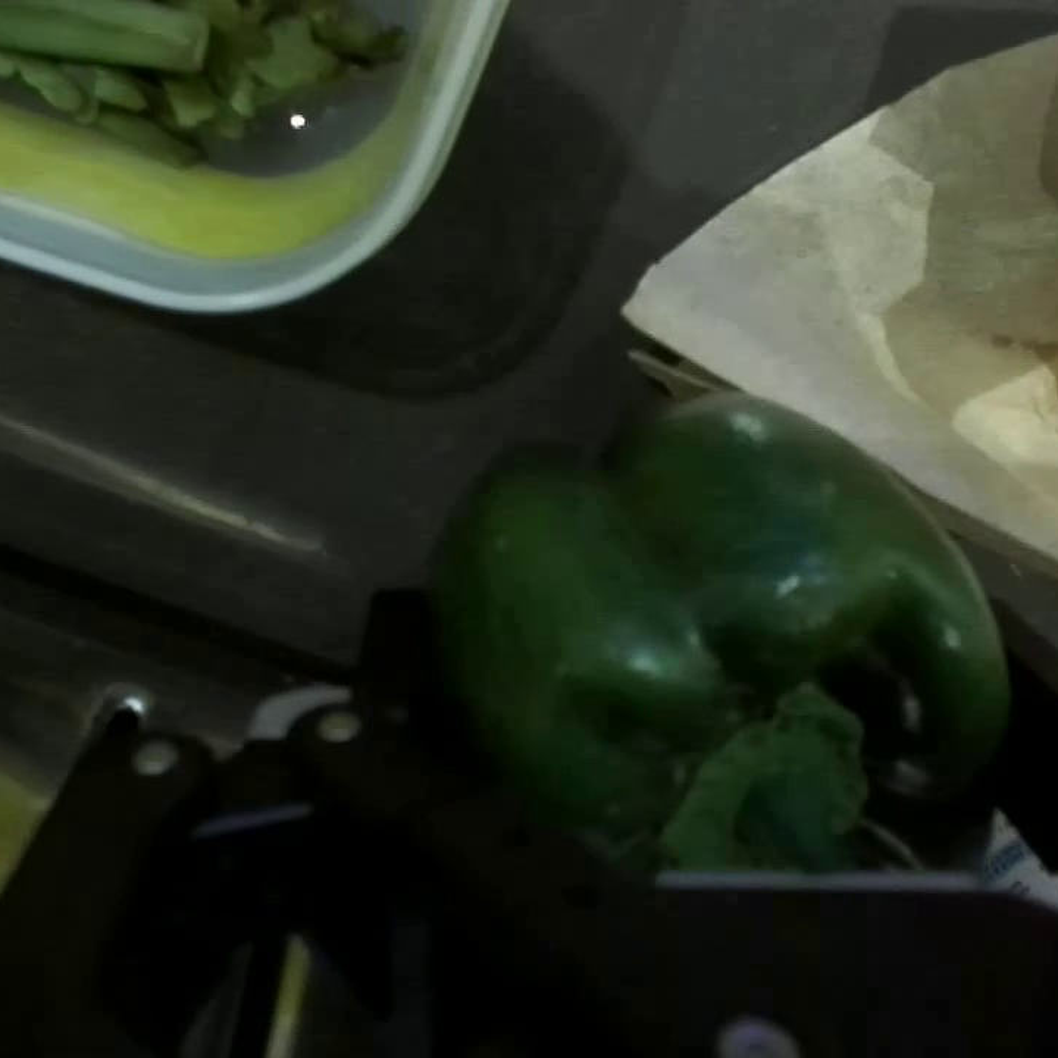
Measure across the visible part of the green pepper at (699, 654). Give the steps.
Actual size: about 6.3 cm
Edge pixels: (471, 725), (968, 571)
Size in pixels = sqrt((968 - 471)^2 + (725 - 571)^2) = 520 px
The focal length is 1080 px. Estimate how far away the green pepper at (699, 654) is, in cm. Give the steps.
Distance = focal length * actual size / size in pixels = 1080 * 6.3 / 520 = 13.1 cm
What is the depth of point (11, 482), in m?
0.233
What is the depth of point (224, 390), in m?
0.225
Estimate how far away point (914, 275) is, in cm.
20.7
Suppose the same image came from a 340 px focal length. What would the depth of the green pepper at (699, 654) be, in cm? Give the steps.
Distance = focal length * actual size / size in pixels = 340 * 6.3 / 520 = 4.1 cm
